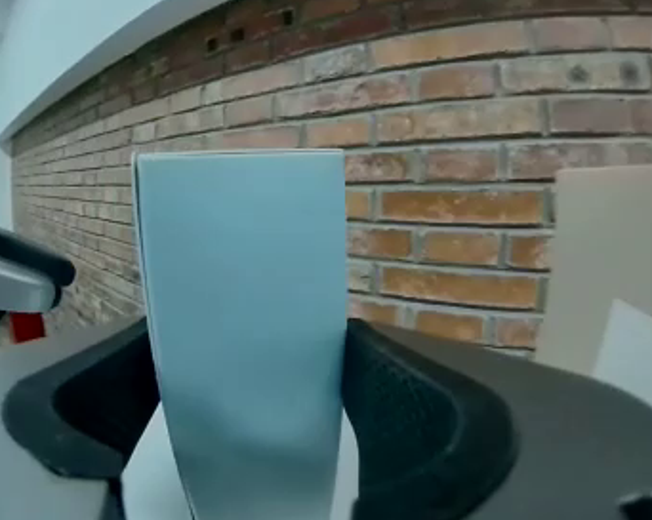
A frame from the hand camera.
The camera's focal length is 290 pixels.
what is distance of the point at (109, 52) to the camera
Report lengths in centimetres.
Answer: 48 centimetres
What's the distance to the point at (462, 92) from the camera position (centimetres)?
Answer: 36 centimetres
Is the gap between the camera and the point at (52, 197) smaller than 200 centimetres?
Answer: yep
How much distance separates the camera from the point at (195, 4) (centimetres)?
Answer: 38 centimetres
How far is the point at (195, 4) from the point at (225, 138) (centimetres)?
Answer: 29 centimetres
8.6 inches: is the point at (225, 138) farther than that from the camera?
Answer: yep
